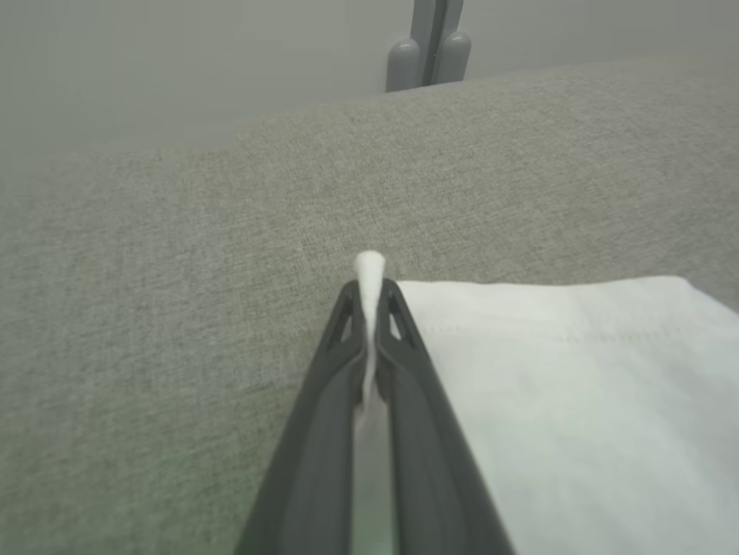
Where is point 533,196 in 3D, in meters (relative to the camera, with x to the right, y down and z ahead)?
(0.058, -0.029, 0.131)

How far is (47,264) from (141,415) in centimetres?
6.5

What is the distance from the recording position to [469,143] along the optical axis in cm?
15.0

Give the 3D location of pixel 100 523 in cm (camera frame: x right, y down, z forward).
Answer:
(-5.7, 5.2, 8.0)

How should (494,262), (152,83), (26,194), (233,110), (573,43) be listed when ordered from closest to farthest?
(494,262) < (26,194) < (152,83) < (233,110) < (573,43)

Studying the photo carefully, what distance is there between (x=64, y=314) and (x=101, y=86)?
14.96 inches

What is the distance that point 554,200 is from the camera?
13.0 centimetres

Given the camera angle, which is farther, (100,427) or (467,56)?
(467,56)

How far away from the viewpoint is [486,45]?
0.440 m

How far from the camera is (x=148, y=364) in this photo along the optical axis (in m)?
0.098

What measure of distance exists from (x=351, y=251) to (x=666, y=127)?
15.3 centimetres

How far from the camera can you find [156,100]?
39.5cm

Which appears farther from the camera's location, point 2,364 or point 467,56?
point 467,56

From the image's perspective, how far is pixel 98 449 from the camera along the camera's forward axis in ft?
0.287

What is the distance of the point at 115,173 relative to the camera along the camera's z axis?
0.470 feet

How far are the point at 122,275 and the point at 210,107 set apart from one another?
370 millimetres

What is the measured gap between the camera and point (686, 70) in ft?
0.628

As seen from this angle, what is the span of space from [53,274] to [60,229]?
20mm

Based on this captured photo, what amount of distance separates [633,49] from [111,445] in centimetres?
68.8

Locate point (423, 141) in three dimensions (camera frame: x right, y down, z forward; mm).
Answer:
(22, -56, 152)

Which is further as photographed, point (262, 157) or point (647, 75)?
point (647, 75)

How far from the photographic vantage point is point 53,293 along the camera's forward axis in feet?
0.363

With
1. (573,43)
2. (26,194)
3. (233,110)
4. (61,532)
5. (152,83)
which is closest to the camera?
(61,532)
